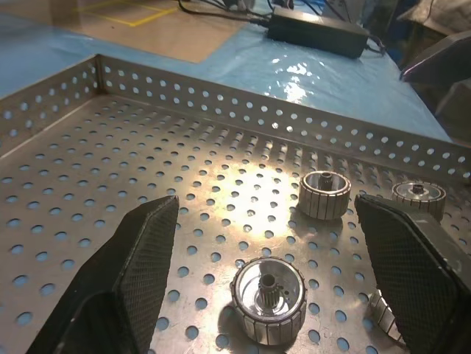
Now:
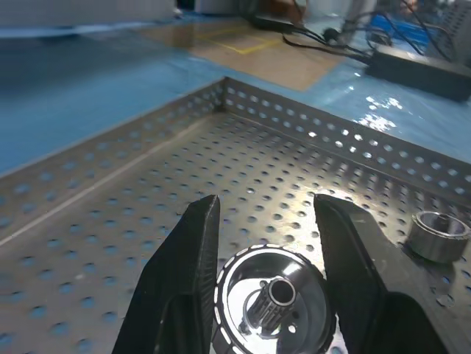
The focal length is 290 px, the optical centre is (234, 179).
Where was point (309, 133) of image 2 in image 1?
[201, 107]
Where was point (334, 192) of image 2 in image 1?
[228, 167]
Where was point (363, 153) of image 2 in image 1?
[257, 121]
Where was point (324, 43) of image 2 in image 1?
[224, 8]
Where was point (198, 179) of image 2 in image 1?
[69, 178]
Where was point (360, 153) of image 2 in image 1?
[254, 121]
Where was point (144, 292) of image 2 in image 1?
on the gripper
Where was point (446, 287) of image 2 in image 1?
[333, 242]
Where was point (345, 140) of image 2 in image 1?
[237, 109]
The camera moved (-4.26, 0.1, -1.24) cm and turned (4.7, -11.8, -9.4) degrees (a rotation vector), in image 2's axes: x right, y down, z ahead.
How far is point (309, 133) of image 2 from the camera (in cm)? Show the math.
In image 1: (201, 107)
Lens distortion: small
Without the rotation = (201, 107) rotated by (-4.7, 11.8, 9.4) degrees = (271, 132)
Shift in x = 271 − 309 = -38 px
Pixels from centre = 271 − 234 = 37 px
Depth = (focal length × move right − pixels from centre × move ahead) ÷ shift = (290 × (-4.26) − 37 × (-1.24)) ÷ (-38) = (-1235.4 − (-45.88)) ÷ (-38) = -1189.52 ÷ (-38) = 31.3 cm
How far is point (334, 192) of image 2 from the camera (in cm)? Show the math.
In image 1: (228, 167)
Lens distortion: small
Without the rotation = (228, 167) rotated by (-4.7, 11.8, 9.4) degrees = (288, 195)
Shift in x = 288 − 334 = -46 px
Pixels from centre = 288 − 234 = 54 px
Depth = (focal length × move right − pixels from centre × move ahead) ÷ shift = (290 × (-4.26) − 54 × (-1.24)) ÷ (-46) = (-1235.4 − (-66.96)) ÷ (-46) = -1168.44 ÷ (-46) = 25.4 cm
